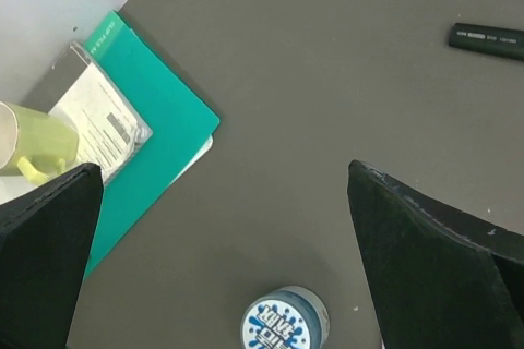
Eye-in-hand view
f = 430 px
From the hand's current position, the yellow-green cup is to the left.
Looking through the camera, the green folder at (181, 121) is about 510 millimetres away.
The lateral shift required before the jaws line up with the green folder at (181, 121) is 48 millimetres left.
